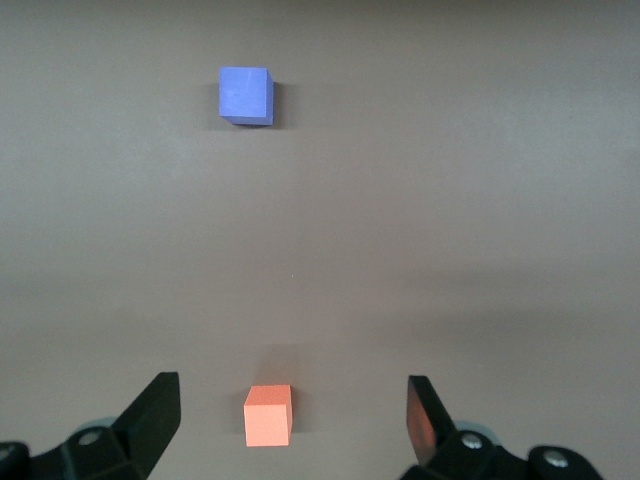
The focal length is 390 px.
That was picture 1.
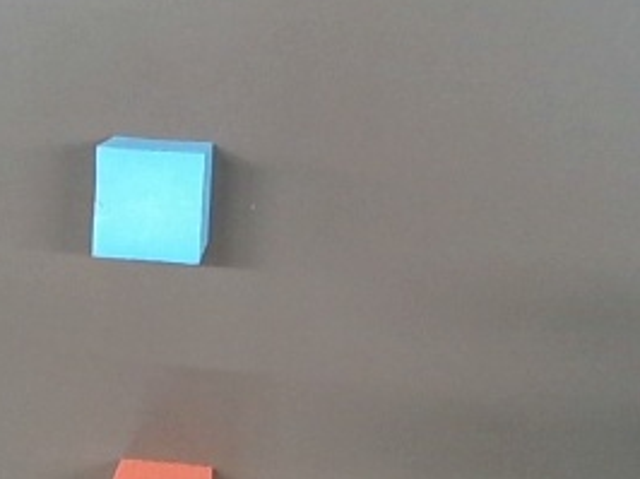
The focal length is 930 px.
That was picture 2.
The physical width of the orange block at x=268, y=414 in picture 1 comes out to 6.8 centimeters.
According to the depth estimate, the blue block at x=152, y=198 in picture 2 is 49.5 centimeters from the camera.
